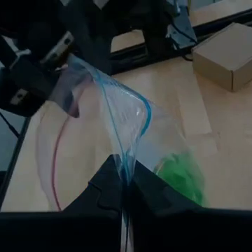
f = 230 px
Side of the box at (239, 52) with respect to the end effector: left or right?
right
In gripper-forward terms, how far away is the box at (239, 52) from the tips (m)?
0.321
